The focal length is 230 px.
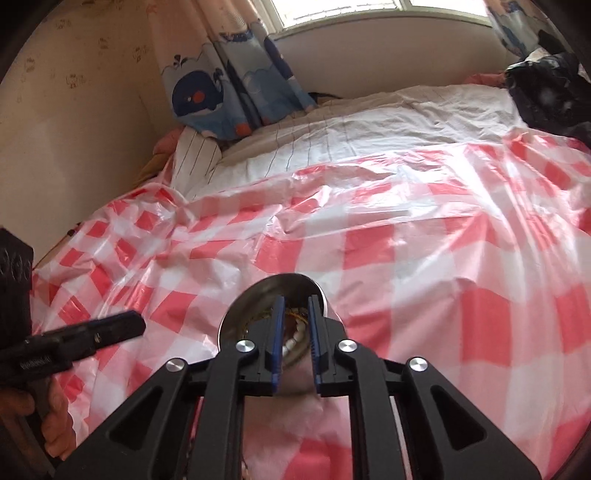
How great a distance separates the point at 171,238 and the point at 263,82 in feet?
2.25

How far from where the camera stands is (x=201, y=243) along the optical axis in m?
0.34

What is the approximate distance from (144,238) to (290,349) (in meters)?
0.49

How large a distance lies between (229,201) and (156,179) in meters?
0.35

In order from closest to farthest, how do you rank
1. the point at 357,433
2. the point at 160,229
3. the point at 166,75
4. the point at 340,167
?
the point at 357,433, the point at 340,167, the point at 160,229, the point at 166,75

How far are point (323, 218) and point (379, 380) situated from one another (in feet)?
0.85

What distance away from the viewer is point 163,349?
20.3cm

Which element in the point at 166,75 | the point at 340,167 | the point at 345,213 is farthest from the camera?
the point at 166,75

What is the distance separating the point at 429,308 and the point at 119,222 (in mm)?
630

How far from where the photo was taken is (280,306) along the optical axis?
0.363 ft

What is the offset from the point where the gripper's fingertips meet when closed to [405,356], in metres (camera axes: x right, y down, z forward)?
(0.074, 0.039, 0.004)

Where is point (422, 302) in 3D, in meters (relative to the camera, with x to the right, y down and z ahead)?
(0.096, 0.042, 0.151)

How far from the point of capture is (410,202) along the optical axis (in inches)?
10.09

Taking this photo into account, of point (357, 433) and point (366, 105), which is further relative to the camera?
point (366, 105)

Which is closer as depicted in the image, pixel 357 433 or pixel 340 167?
pixel 357 433

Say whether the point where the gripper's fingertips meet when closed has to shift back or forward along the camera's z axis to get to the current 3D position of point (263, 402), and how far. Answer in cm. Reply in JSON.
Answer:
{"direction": "forward", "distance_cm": 2.9}

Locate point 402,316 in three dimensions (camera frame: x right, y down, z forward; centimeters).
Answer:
(8.1, 5.3, 15.7)

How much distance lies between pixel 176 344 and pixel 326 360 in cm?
20.8

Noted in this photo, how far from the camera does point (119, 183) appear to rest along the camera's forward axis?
800 millimetres

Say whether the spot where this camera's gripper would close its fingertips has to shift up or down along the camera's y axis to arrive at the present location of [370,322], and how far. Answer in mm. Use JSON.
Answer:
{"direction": "down", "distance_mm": 25}

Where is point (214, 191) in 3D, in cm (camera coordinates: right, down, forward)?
(-23.4, -16.0, 60.1)

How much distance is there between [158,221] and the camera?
0.51 meters

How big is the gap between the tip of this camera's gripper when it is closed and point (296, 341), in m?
0.05

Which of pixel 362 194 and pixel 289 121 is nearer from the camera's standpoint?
pixel 362 194

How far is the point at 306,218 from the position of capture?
32.0 cm

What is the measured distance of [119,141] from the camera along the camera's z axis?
77.6 cm

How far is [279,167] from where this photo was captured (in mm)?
557
